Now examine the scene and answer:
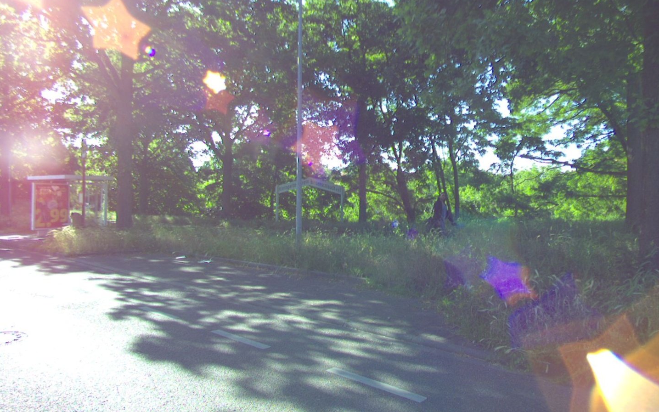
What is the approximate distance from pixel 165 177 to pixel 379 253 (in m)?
30.7

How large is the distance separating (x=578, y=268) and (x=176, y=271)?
804 cm

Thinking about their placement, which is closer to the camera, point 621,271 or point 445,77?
point 445,77

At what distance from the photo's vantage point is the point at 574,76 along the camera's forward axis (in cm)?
852

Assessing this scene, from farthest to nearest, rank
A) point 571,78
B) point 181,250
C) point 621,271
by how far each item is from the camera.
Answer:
point 181,250 → point 571,78 → point 621,271

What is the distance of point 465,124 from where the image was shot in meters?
23.8

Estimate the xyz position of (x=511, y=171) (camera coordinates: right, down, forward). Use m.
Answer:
(9.48, -1.76, 23.37)

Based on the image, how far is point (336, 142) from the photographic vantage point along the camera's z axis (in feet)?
61.3

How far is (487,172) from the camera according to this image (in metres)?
23.7

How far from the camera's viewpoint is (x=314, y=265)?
925cm

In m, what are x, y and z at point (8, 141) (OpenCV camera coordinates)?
(-17.43, -3.45, 25.78)

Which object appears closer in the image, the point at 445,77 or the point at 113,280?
the point at 445,77

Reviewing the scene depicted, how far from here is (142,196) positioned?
108ft

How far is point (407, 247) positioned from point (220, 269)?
4436mm

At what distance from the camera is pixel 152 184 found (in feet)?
119

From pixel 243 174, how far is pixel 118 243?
15045 millimetres

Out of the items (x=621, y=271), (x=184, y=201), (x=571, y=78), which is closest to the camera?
(x=621, y=271)

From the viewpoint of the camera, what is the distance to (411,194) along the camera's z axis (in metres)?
26.4

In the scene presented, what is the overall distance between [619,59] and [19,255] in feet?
50.9

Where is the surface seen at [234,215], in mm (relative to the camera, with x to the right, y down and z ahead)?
(-5741, 553, 28278)

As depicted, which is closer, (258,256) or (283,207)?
(258,256)

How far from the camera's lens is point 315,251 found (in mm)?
9646

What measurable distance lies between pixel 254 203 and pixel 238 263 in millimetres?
16579
